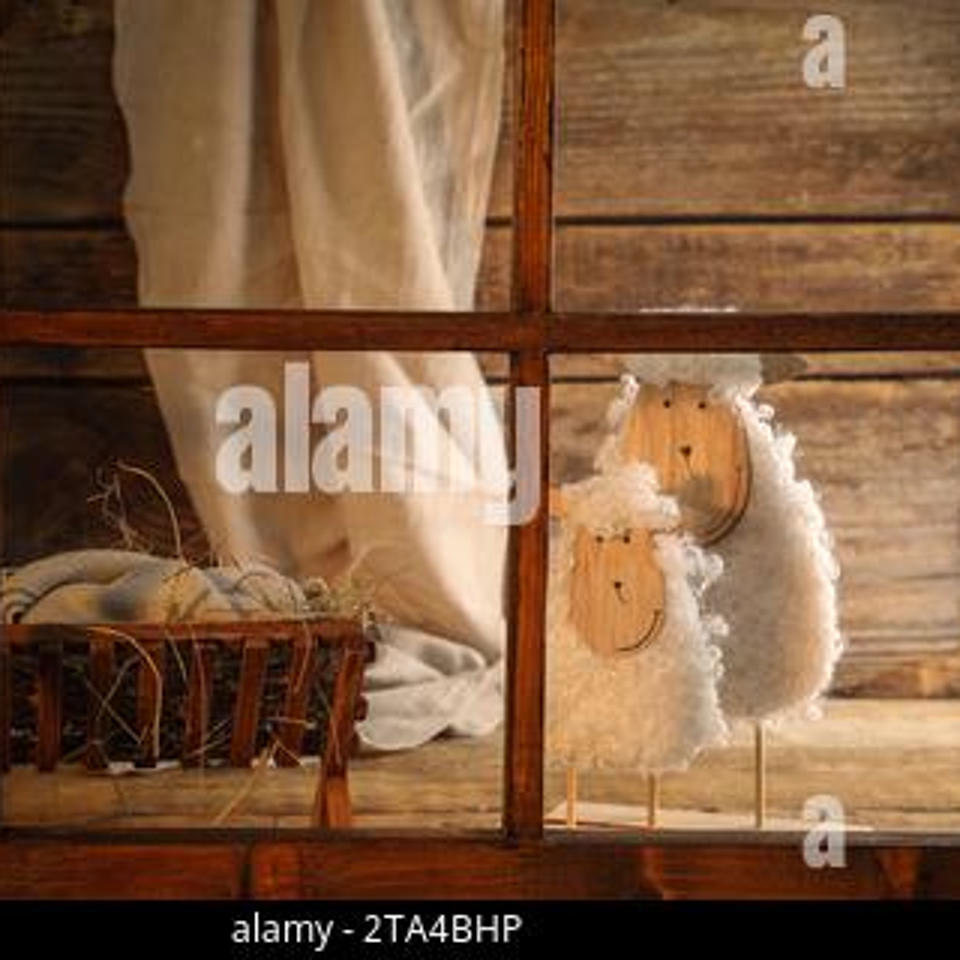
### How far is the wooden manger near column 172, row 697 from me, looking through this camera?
146 centimeters

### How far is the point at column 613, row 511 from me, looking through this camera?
131 centimeters

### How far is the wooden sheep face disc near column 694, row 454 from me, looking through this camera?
137 centimeters

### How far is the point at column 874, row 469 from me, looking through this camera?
174 centimeters

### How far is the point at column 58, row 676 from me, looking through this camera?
141 centimeters

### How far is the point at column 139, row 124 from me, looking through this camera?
164 centimeters

